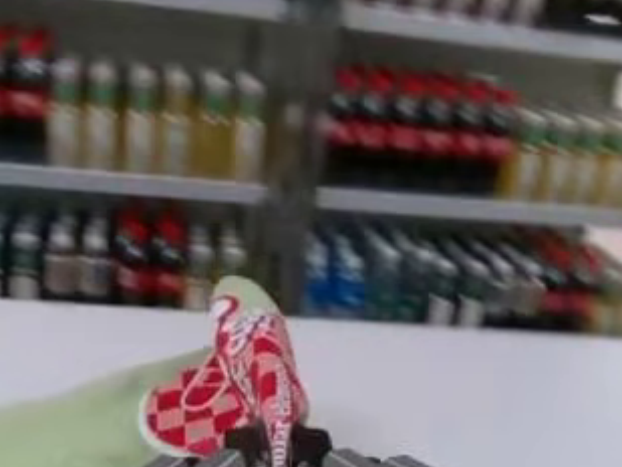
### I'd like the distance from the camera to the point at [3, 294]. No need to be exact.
1.31 m

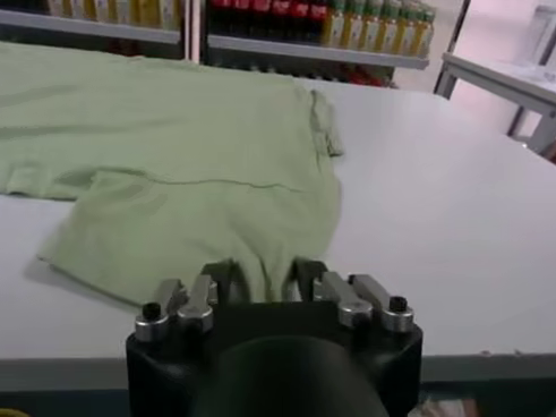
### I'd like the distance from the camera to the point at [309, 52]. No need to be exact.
1.40 m

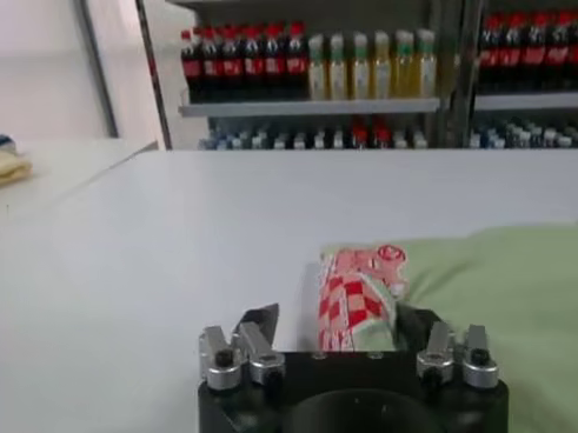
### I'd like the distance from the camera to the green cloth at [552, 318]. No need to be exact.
0.22 m

